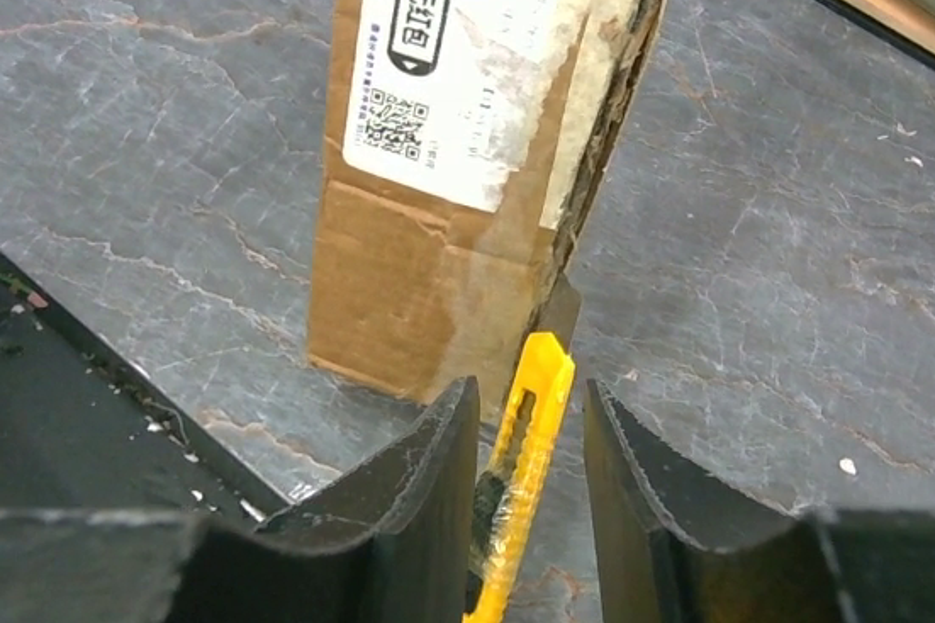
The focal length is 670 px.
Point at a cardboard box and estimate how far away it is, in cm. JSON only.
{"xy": [496, 21], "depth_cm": 15.9}
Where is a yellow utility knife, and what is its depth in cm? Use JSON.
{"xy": [511, 482], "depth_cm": 19.1}
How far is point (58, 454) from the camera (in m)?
0.230
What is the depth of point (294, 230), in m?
0.293
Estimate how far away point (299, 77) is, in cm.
33.8
